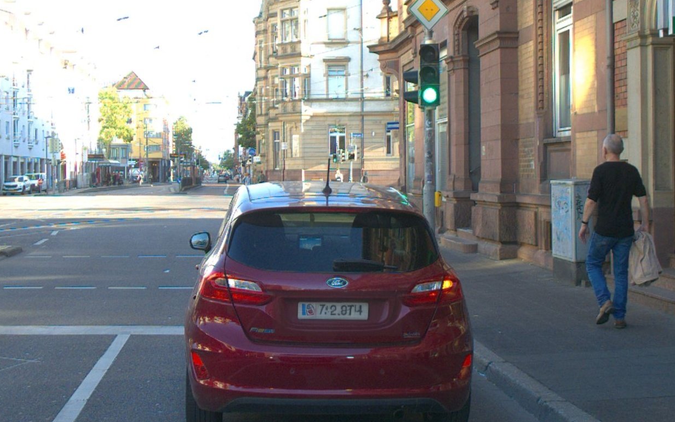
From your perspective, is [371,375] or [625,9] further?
[625,9]

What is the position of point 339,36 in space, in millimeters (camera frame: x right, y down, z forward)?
(140, -11797, 62334)

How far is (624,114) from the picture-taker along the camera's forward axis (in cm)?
1084

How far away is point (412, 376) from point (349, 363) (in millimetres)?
329

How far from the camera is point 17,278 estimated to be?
1282cm

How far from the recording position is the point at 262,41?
77.1 m

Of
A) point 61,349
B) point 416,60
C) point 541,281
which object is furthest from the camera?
point 416,60

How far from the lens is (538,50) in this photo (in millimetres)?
13687

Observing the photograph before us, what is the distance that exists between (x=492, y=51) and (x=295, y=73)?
159 feet

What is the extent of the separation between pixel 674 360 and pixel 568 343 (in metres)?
1.03

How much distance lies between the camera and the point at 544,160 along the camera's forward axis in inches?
537

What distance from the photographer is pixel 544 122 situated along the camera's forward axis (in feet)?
44.7

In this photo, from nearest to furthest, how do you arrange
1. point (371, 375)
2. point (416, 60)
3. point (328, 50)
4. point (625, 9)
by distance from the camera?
point (371, 375)
point (625, 9)
point (416, 60)
point (328, 50)

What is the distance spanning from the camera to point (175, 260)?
15633 millimetres

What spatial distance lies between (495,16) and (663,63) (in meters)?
5.04

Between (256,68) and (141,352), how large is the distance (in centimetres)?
7288

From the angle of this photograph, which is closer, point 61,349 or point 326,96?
point 61,349

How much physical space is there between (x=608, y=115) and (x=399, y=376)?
7513 mm

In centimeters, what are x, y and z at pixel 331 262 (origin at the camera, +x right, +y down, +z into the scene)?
(-3, 26, 471)

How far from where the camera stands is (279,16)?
2475 inches

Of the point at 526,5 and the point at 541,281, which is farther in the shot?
the point at 526,5

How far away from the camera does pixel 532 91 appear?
14.0 m

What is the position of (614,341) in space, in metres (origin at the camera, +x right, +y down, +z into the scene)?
(2.39, 1.08, 7.84)
